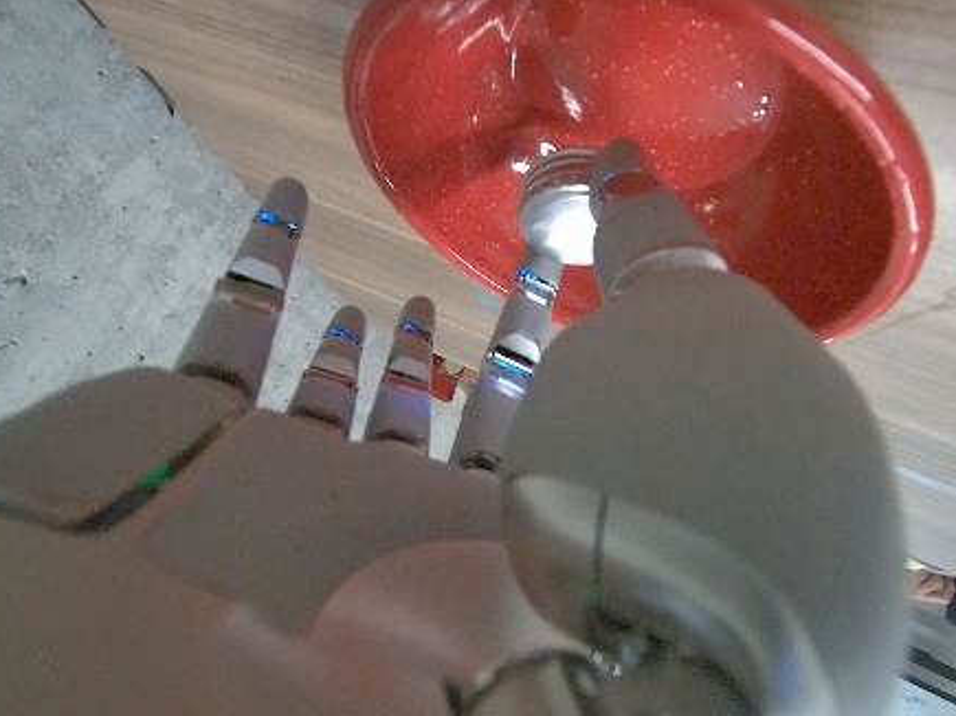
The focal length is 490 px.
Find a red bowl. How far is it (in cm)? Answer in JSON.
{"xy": [554, 38], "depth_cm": 15.9}
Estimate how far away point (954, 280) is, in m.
0.18
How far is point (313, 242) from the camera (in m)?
0.47
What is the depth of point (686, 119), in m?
0.16
